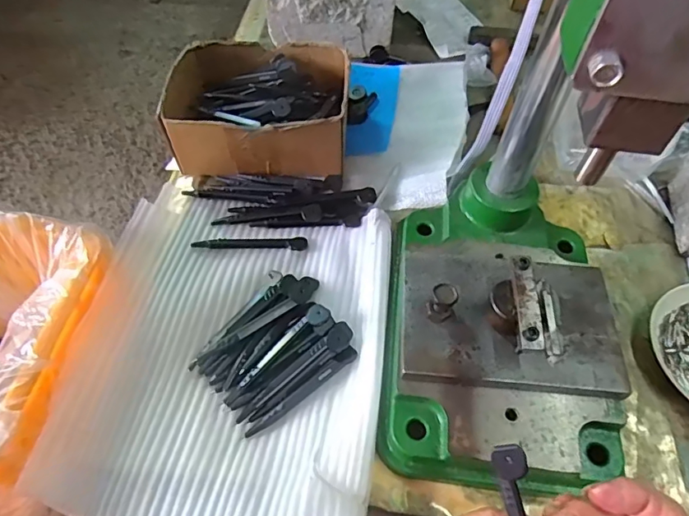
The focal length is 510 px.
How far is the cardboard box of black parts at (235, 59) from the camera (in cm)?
48.8
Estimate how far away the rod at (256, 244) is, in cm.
44.5
